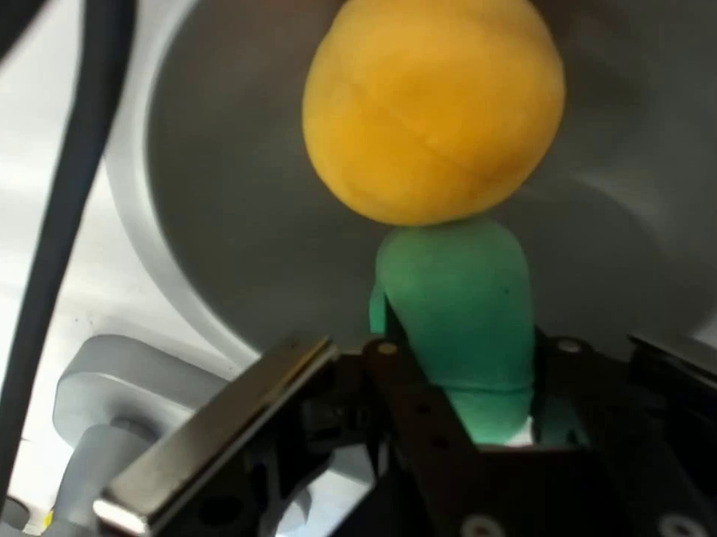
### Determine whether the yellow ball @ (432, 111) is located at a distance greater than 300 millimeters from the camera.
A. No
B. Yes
A

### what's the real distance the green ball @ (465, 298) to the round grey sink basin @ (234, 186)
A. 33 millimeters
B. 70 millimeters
B

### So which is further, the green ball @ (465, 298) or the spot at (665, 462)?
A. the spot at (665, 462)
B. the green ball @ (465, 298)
B

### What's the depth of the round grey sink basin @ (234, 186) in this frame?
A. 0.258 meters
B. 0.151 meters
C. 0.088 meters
B

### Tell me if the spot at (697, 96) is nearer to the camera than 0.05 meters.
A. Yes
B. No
B

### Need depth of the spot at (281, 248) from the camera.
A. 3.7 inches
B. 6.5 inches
B

